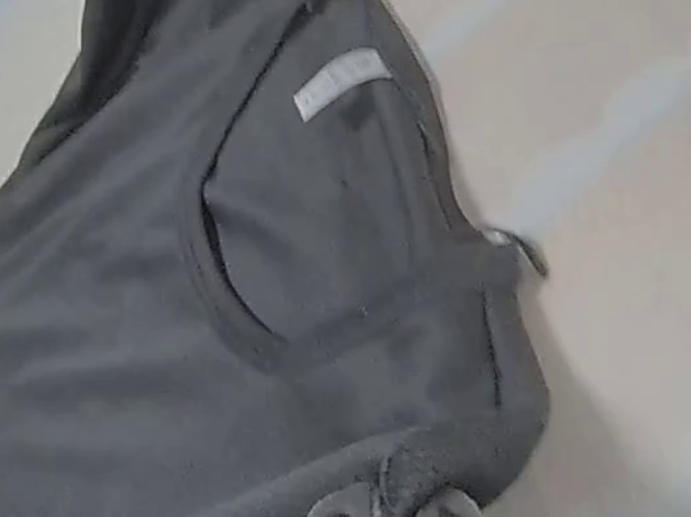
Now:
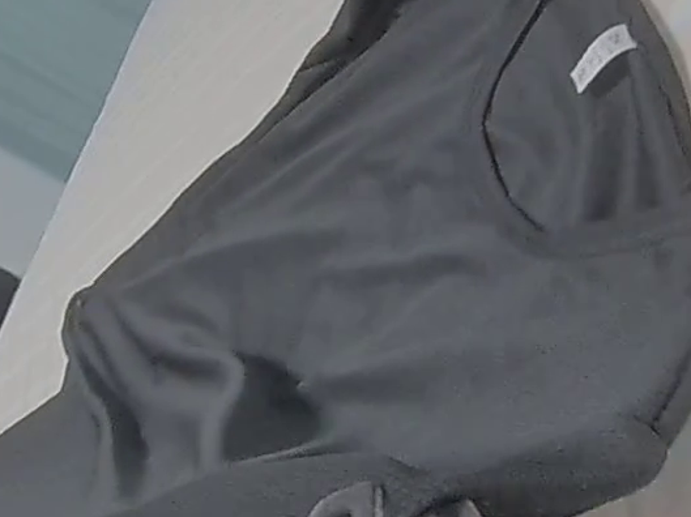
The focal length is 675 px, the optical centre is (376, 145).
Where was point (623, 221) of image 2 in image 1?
[360, 304]
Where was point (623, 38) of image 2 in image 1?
[367, 66]
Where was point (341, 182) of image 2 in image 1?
[56, 265]
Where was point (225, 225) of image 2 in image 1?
out of view
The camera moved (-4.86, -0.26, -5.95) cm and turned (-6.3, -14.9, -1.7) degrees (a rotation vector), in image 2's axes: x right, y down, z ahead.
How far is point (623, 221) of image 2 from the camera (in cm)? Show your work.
Same point in image 1: (360, 304)
Lens distortion: too large to triangulate
Depth ≈ 22.2 cm
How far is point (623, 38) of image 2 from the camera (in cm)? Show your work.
Same point in image 1: (367, 66)
Lens distortion: too large to triangulate
Depth ≈ 26.9 cm
